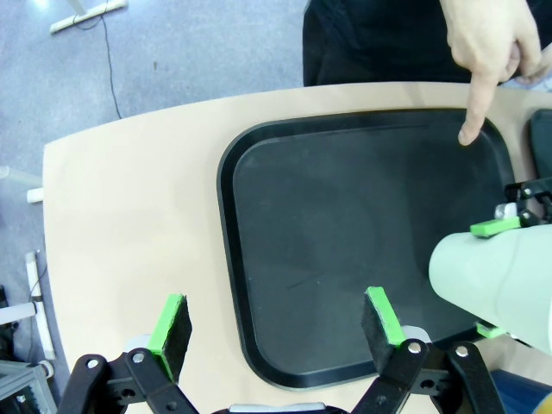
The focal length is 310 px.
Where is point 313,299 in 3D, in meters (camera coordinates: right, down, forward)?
(0.037, 0.084, 0.291)

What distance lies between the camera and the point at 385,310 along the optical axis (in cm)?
11.5

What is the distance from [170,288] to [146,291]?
2.6 centimetres

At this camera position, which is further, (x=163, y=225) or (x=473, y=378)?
(x=163, y=225)

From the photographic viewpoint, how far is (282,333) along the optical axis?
0.287m

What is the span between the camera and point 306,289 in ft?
0.957

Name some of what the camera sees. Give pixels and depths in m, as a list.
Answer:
- tumbler [504, 281]: 0.155 m

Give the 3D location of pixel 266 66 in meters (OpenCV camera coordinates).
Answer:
(-0.039, -0.607, 1.210)

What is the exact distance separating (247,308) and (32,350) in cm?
149.5

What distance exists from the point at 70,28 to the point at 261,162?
1742 mm

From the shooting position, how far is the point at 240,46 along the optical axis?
4.005 ft

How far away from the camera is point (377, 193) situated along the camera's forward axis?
0.303 meters

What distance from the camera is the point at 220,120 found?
30.8 centimetres

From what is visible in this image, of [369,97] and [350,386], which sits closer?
[350,386]

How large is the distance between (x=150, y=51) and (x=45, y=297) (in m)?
1.205

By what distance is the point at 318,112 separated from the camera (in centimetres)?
31.2

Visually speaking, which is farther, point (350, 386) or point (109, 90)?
point (109, 90)

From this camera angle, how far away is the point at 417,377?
8.0 centimetres
